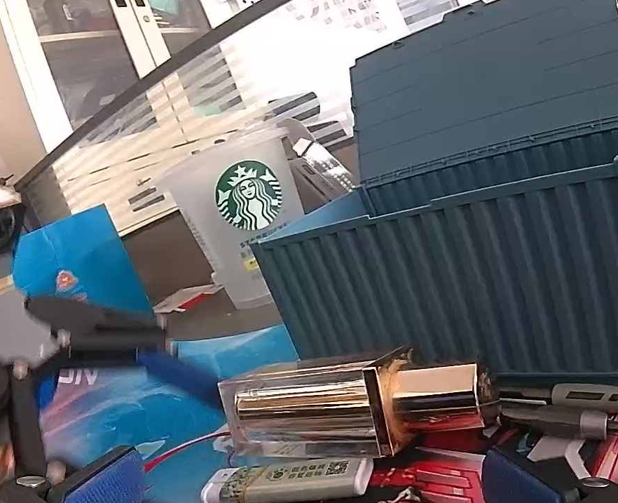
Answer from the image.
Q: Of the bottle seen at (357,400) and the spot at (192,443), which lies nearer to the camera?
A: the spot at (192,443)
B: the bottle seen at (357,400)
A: B: the bottle seen at (357,400)
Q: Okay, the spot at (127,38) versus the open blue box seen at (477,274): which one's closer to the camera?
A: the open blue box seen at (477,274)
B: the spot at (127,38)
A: A: the open blue box seen at (477,274)
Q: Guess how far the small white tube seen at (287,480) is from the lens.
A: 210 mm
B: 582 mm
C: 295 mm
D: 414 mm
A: A: 210 mm
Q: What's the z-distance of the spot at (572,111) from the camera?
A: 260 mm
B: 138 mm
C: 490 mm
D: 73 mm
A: A: 260 mm
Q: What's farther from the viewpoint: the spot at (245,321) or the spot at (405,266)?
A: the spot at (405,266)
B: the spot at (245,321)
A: B: the spot at (245,321)
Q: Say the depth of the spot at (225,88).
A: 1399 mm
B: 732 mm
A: B: 732 mm
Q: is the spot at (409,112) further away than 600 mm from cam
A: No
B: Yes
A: A: No
